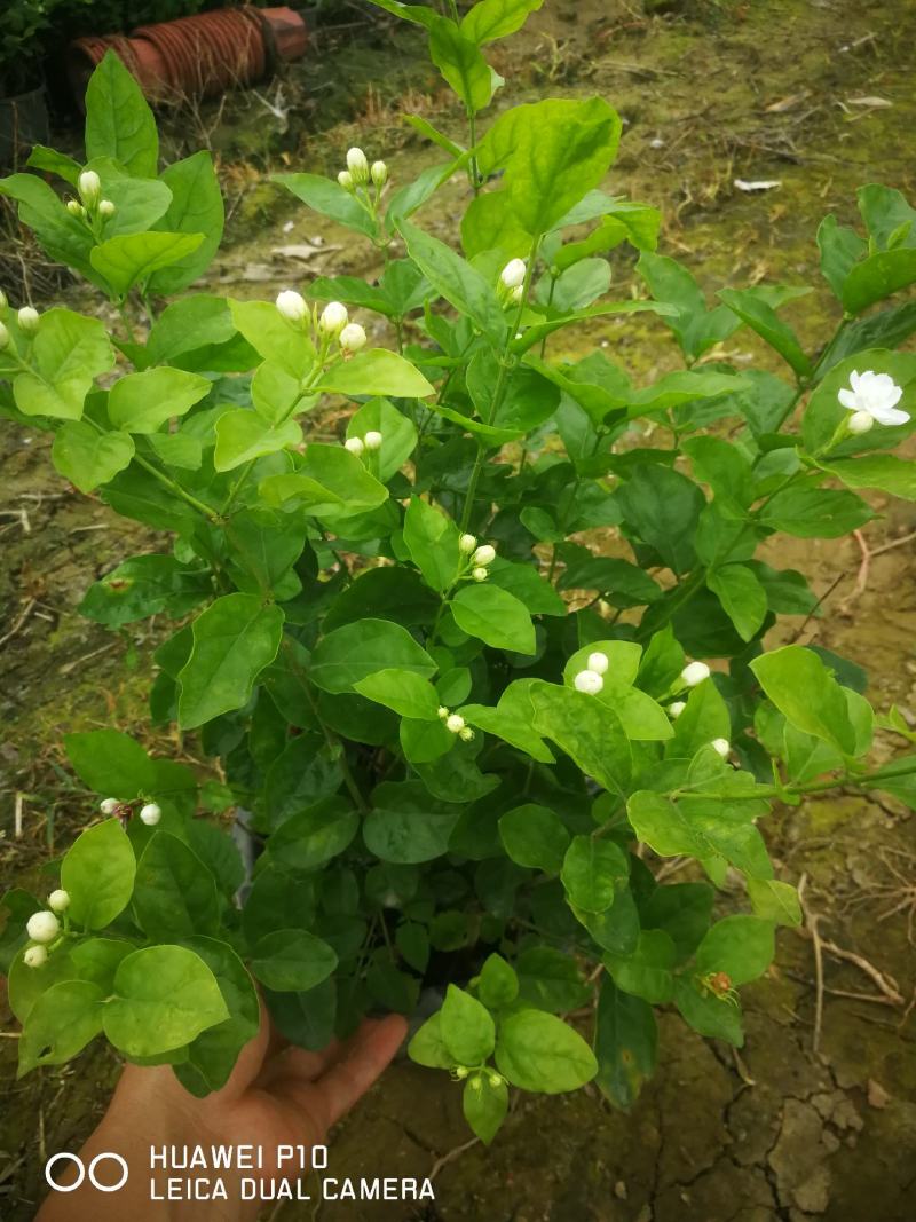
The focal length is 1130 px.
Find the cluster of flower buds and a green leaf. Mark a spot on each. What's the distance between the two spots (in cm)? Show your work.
Cluster of flower buds: at (324, 322), depth ≈ 38.2 cm
Green leaf: at (551, 157), depth ≈ 39.8 cm
Gap across the image ≈ 10.0 cm
Depth gap = 39.8 - 38.2 = 1.6 cm
Distance = √(gap across the image² + depth gap²) = √(10.0² + 1.6²) = 10.1 cm
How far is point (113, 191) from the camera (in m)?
0.427
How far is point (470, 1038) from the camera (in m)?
0.500
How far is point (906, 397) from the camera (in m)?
0.444
